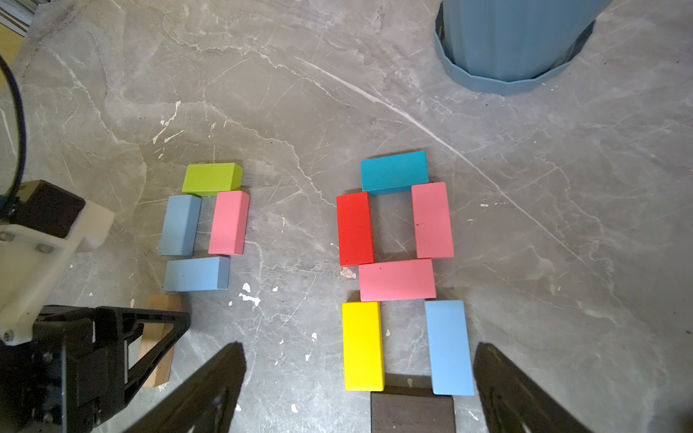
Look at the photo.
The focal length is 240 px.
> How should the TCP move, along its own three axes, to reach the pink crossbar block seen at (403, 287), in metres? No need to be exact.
0.04 metres right, 0.05 metres down, 0.09 metres forward.
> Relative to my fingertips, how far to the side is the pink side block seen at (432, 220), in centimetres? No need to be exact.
6 centimetres right.
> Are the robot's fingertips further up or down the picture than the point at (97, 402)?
Up.
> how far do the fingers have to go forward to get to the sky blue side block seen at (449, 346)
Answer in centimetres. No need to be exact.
~6 centimetres.
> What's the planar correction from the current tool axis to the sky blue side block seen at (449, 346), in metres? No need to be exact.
0.07 metres right, 0.07 metres down.
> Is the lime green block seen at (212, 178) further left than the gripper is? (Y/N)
Y.
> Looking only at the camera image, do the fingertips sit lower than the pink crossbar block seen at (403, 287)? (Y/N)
Y.
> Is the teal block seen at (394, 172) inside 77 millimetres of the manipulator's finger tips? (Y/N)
N.
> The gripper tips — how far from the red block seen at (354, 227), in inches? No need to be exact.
~5 inches.
